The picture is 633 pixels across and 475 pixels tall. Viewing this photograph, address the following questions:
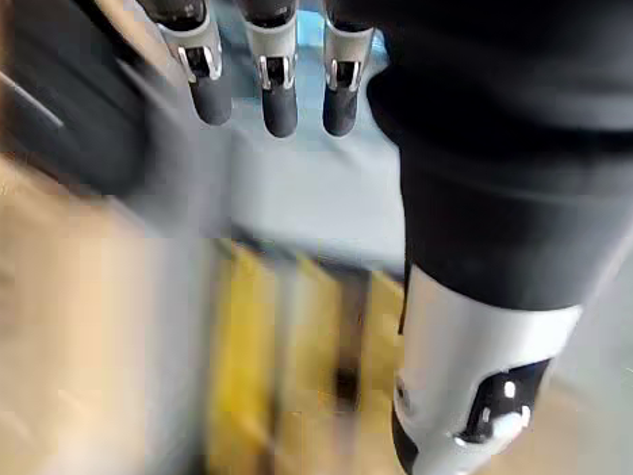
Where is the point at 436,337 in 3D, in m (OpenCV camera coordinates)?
(0.027, 0.022, 0.090)

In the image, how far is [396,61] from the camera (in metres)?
0.059

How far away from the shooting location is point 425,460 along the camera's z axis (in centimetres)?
12.1

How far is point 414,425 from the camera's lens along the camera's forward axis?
115mm

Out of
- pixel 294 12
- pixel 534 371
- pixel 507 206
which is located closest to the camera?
pixel 507 206

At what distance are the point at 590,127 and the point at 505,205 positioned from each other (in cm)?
1.5

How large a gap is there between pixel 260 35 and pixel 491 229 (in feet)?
0.390

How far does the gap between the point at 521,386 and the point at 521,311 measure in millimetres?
23

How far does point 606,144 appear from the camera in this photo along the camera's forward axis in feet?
0.172

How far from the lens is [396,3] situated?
5.3 centimetres

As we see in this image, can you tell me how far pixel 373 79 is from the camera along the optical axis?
0.069 metres

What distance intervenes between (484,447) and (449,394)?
0.85 inches

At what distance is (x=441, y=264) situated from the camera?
3.01 inches

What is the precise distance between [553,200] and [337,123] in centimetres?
12.9

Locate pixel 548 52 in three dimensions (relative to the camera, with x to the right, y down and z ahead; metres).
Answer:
(0.026, -0.021, 0.045)

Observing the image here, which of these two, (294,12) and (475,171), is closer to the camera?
(475,171)

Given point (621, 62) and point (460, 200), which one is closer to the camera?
point (621, 62)

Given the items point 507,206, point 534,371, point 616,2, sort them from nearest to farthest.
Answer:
point 616,2 < point 507,206 < point 534,371

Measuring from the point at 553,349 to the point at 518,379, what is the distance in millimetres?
11

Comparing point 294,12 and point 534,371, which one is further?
point 294,12

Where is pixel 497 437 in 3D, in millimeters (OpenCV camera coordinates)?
(45, 50, 101)

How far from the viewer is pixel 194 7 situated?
11.8 centimetres

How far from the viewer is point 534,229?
0.206 ft
